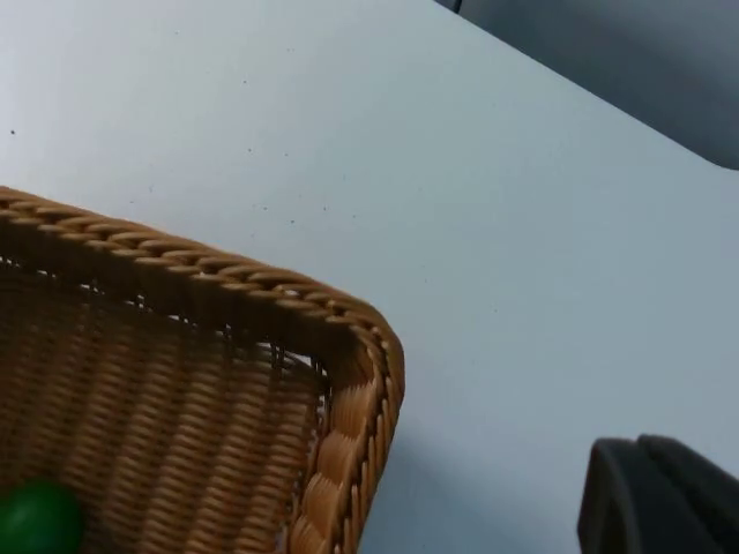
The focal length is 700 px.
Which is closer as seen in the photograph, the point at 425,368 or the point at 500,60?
the point at 425,368

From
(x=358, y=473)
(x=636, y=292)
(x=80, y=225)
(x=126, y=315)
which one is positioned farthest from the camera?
(x=636, y=292)

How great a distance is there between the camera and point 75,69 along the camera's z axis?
18.51 inches

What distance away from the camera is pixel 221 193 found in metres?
0.46

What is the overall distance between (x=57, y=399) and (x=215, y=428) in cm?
8.8

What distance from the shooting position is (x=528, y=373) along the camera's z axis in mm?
447

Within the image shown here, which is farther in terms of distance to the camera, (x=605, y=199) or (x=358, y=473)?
(x=605, y=199)

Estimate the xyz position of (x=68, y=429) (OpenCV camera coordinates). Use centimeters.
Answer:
(-16.4, 7.3, 39.0)

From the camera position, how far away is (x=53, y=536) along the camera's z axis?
1.137 ft

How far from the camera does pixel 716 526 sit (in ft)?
0.31

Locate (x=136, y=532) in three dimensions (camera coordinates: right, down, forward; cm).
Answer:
(-12.3, 12.5, 37.7)

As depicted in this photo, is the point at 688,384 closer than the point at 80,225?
No

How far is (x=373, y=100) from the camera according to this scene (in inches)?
19.41

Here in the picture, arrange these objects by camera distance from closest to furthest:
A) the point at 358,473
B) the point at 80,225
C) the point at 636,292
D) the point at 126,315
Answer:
the point at 358,473 < the point at 80,225 < the point at 126,315 < the point at 636,292

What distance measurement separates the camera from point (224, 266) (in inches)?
14.06

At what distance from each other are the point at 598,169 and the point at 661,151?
0.168ft

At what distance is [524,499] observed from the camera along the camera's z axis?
1.389ft

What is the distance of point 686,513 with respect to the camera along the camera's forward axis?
9.3cm

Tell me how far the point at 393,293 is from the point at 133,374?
16.4cm

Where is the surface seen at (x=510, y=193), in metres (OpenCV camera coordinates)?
(0.098, -0.072, 0.485)

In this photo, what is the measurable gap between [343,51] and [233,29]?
0.255ft

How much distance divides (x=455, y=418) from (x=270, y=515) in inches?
4.91

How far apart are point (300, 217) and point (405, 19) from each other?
0.580ft
